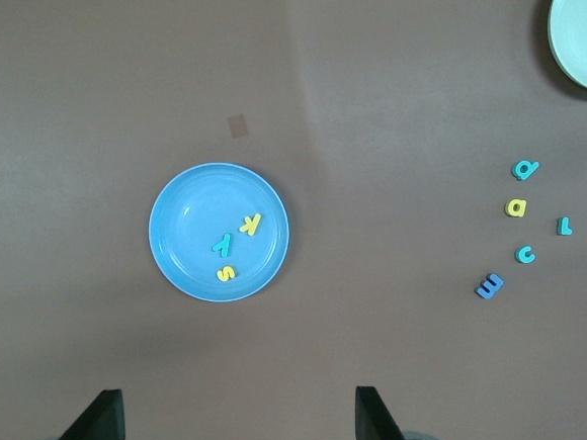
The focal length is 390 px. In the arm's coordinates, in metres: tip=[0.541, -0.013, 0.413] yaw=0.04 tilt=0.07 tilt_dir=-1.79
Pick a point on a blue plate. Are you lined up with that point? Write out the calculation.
Blue plate: at (205, 204)
Spot straight below the gripper: (264, 246)
Error right in the picture ~ -0.083 m
Error up in the picture ~ 0.063 m
Picture right, in the arm's axes = (cos(yaw), sin(yaw)) = (cos(0.04), sin(0.04)) = (0.999, 0.040)
Picture up, in the arm's axes = (-sin(yaw), cos(yaw)) = (-0.040, 0.999)
Move = error right * picture right + error up * picture up = -0.083 * (0.999, 0.040) + 0.063 * (-0.040, 0.999) = (-0.085, 0.060) m
Target = tip + move = (0.541, -0.013) + (-0.085, 0.060) = (0.456, 0.047) m
Length of the move = sqrt((-0.085)**2 + 0.060**2) = 0.104 m
Lined up (within 0.02 m)? 0.104 >= 0.02, so no
